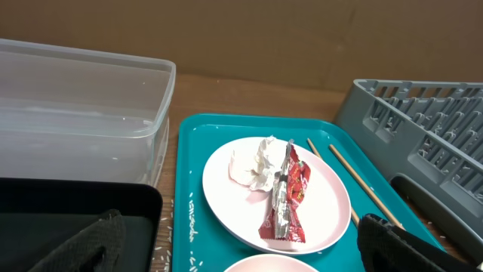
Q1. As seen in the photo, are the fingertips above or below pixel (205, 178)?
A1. below

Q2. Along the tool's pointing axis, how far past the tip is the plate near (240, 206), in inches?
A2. 6.0 in

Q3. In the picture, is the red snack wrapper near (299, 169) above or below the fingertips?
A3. above

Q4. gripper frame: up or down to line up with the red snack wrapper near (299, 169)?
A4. down

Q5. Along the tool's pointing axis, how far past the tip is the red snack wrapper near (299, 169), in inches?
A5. 8.2 in

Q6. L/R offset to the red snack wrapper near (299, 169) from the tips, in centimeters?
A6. 7.7 cm to the right

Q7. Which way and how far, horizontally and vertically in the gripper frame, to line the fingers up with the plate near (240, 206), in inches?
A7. 0.1 in to the left, 5.1 in down

